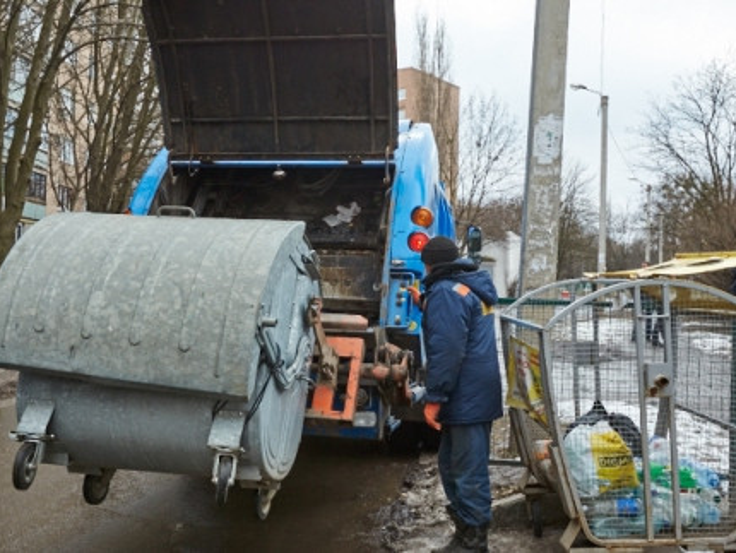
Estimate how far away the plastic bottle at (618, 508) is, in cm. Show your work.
Edge pixels: (588, 507), (642, 506)
Physical span ≈ 25.0 cm
Span in pixels = √((642 - 588)² + (507 - 506)²) = 54 px
Focal length ≈ 780 px
Distance from the camera = focal length · physical span / span in pixels = 780 · 25.0 / 54 = 361.1 cm
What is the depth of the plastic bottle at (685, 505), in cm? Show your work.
Edge pixels: (652, 503), (699, 511)
Physical span ≈ 21.4 cm
Span in pixels = √((699 - 652)² + (511 - 503)²) = 48 px
Distance from the camera = focal length · physical span / span in pixels = 780 · 21.4 / 48 = 347.8 cm
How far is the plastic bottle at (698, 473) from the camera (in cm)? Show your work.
Edge pixels: (679, 477), (723, 478)
Physical span ≈ 20.8 cm
Span in pixels = √((723 - 679)² + (478 - 477)²) = 44 px
Distance from the camera = focal length · physical span / span in pixels = 780 · 20.8 / 44 = 368.7 cm
